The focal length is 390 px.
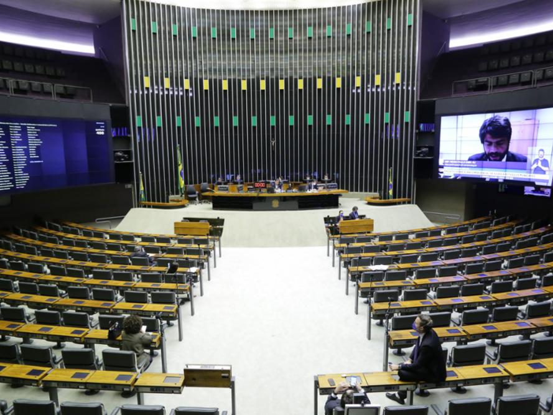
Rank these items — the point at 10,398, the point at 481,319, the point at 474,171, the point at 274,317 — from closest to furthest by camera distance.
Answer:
the point at 10,398 → the point at 481,319 → the point at 274,317 → the point at 474,171

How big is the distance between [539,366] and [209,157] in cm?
1821

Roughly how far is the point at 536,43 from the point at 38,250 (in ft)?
71.7

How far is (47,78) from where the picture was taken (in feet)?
60.9

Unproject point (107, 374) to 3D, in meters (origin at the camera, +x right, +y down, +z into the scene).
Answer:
(-2.06, 2.04, 4.75)

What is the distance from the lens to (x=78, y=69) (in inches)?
770

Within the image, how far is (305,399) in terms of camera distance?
17.1ft

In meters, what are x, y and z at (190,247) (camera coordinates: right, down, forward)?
(-2.47, 1.14, 11.15)

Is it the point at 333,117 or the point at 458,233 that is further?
the point at 333,117

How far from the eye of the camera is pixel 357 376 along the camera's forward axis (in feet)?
15.2

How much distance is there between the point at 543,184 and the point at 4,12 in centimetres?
2289

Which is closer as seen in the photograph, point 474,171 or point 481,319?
point 481,319

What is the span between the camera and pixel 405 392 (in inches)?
203

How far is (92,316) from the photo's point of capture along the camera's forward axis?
8174 mm

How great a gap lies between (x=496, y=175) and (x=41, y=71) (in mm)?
20176

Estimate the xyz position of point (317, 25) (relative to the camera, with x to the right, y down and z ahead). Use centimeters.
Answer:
(214, -946, 2042)

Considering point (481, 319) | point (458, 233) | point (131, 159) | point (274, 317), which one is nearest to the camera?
point (481, 319)

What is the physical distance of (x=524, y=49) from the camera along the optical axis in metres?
18.5

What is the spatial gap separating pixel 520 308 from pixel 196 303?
6961 millimetres

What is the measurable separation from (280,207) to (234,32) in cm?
1033

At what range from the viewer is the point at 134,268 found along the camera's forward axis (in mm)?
9142

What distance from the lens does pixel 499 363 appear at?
17.4 ft

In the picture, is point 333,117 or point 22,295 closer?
point 22,295
